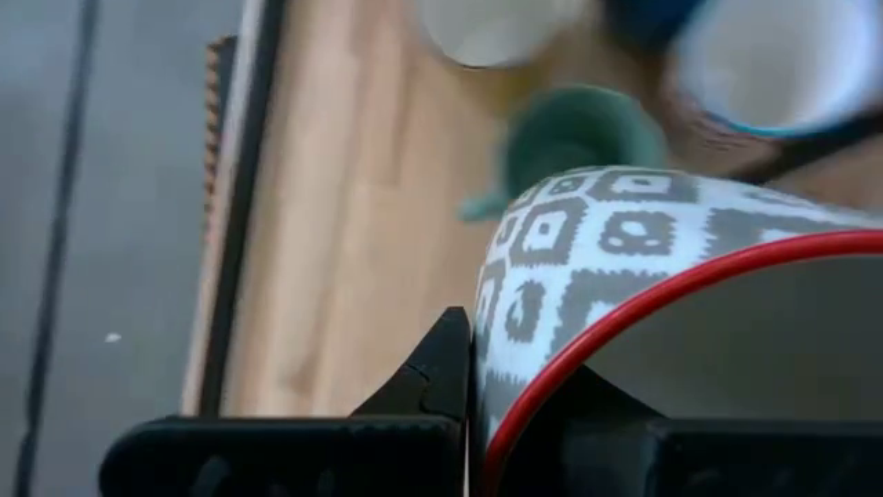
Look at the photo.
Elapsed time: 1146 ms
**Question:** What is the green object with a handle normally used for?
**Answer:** Holding drinks

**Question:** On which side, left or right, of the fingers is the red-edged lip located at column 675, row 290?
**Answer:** right

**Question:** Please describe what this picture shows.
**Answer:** A gripper holds a grey and white patterned cup with a red rim above a wooden surface on which several other cups, including a green one, are standing.

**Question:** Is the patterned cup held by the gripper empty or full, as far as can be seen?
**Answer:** It appears empty

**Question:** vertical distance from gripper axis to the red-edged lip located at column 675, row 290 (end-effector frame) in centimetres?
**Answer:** up 3.1 cm

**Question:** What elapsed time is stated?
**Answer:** 1146 ms

